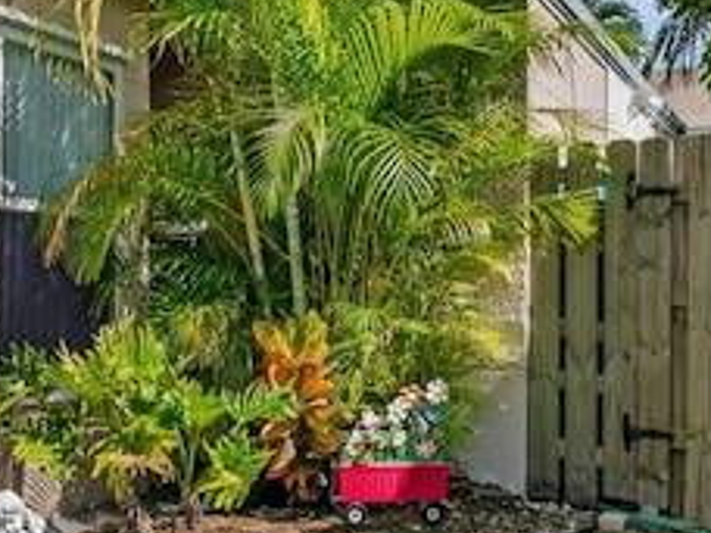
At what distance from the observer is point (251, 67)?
4.79 meters

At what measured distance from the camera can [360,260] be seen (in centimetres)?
515

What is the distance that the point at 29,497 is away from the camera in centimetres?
495

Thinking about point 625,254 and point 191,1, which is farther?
point 625,254

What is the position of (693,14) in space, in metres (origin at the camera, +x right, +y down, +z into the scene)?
(3.46, -2.68, 12.49)

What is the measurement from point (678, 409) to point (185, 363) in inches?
94.7

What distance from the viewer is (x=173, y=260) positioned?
206 inches

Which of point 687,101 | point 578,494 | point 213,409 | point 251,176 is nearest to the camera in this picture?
point 213,409

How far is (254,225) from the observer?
4.95 meters

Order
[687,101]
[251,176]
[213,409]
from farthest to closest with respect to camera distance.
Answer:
[687,101], [251,176], [213,409]

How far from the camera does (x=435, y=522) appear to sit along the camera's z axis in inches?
200

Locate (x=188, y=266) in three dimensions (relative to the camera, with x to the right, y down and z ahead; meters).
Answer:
(-0.83, 0.00, 5.22)

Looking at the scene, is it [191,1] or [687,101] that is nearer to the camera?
[191,1]

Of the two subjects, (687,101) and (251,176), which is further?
(687,101)

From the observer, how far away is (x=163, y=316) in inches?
195

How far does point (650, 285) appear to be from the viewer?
5.56m

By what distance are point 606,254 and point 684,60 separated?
38.3ft

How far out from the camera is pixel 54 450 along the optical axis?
145 inches

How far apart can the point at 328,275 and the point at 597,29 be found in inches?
115

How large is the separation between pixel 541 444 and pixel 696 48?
10862 millimetres

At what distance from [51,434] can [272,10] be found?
75.5 inches

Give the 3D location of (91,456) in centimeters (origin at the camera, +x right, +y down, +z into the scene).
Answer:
(-95, 70, 371)

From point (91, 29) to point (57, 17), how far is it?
4.50 feet
